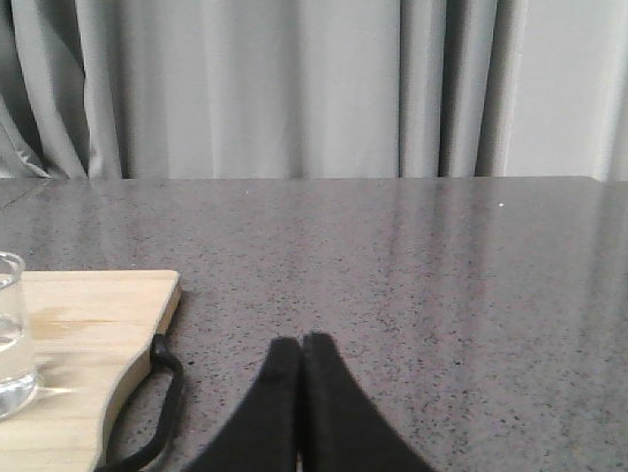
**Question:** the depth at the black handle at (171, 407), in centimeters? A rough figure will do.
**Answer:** 27 cm

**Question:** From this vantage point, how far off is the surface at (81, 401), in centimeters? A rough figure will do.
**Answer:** 25 cm

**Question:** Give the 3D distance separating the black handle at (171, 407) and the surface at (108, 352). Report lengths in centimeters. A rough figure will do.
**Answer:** 5 cm

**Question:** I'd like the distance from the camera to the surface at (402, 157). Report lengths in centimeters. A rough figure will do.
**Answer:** 71 cm

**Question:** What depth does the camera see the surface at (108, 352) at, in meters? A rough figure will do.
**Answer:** 0.29 m

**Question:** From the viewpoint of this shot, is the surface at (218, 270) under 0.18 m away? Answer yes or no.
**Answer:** no

